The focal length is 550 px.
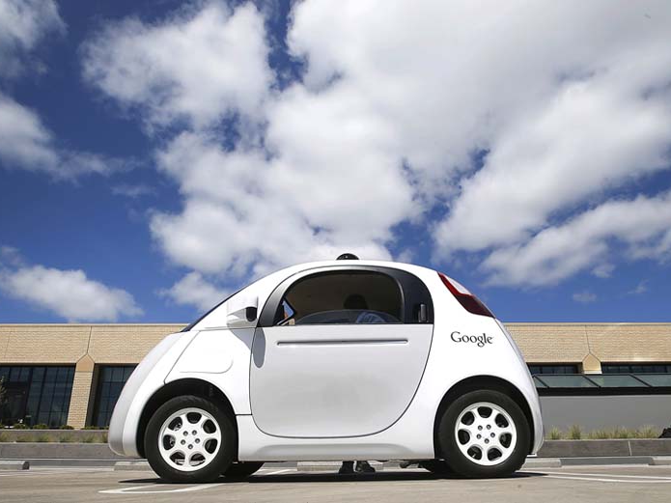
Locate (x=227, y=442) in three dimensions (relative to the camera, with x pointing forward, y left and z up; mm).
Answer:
(3764, 740, -1310)

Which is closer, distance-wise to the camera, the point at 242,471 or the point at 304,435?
the point at 304,435

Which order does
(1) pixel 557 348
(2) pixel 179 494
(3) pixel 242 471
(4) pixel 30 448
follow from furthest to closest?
(1) pixel 557 348 > (4) pixel 30 448 > (3) pixel 242 471 > (2) pixel 179 494

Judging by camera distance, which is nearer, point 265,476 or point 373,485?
point 373,485

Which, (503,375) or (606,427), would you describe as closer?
(503,375)

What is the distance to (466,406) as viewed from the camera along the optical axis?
12.4ft

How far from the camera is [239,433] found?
378 cm

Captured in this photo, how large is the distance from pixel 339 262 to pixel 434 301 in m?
0.80

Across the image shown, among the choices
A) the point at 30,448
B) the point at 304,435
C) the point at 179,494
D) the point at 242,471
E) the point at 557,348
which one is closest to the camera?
the point at 179,494

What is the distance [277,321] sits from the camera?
161 inches

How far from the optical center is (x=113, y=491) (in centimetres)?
285

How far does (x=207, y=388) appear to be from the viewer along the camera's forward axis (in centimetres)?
397

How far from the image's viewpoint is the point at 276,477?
415 centimetres

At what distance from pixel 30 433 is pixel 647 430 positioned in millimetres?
18695

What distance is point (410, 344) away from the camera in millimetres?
3908

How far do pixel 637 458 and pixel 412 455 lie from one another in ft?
28.8

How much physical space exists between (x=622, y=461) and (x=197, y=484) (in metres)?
9.91

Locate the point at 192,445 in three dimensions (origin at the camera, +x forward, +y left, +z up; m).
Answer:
(3.81, 0.99, -1.34)

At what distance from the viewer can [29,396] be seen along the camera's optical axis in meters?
35.0

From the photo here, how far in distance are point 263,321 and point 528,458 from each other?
7.71 metres

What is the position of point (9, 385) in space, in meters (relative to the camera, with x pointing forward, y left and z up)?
(35.49, 20.96, -8.64)

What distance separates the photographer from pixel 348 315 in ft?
14.3

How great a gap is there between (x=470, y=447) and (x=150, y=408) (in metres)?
2.28
